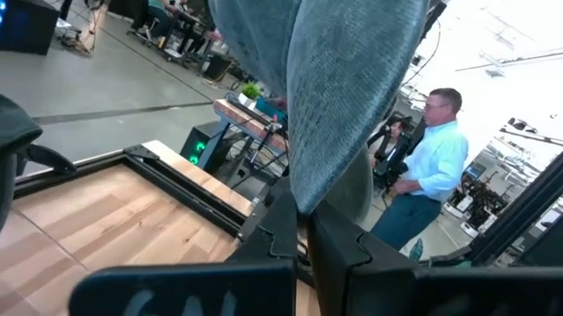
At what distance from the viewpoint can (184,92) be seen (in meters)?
4.24

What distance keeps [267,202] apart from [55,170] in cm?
40.4

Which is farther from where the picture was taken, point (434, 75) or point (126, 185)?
point (434, 75)

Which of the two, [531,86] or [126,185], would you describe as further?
[531,86]

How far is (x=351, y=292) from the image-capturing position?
2.21 inches

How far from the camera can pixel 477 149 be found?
166.26 inches

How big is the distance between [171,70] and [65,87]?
2198 mm

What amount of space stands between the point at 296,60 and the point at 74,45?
426.1cm

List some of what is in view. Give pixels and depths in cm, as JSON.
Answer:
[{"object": "light blue shirt", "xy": [434, 158], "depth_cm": 175.5}]

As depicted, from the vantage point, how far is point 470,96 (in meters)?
4.24

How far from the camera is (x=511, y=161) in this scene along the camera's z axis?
402.4cm

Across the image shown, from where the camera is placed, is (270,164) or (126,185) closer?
(126,185)

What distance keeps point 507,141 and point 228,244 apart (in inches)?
190.53

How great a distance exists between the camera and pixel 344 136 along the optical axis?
0.09 meters

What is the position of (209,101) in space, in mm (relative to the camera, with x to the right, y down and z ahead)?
(-1095, -855, 4339)

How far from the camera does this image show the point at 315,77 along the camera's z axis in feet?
0.31

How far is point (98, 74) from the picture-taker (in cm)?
312.5

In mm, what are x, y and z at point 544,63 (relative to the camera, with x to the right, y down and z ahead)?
(3601, -1288, 3847)
